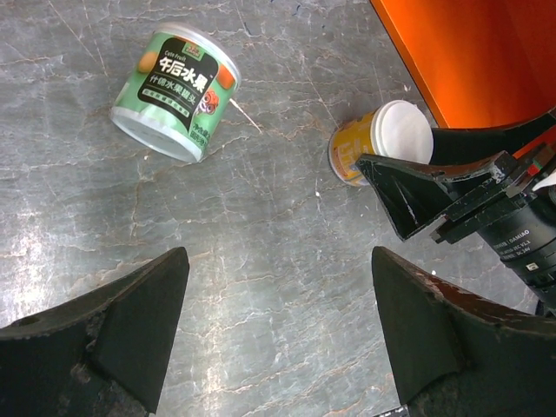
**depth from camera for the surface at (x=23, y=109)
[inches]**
8.7 inches.

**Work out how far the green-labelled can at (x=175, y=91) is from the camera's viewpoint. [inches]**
8.1 inches.

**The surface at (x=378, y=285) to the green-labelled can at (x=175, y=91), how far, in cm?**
16.1 centimetres.

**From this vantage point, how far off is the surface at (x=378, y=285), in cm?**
13.4 centimetres.

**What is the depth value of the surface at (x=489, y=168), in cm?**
19.5 centimetres.

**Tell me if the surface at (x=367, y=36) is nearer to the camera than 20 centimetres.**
No.

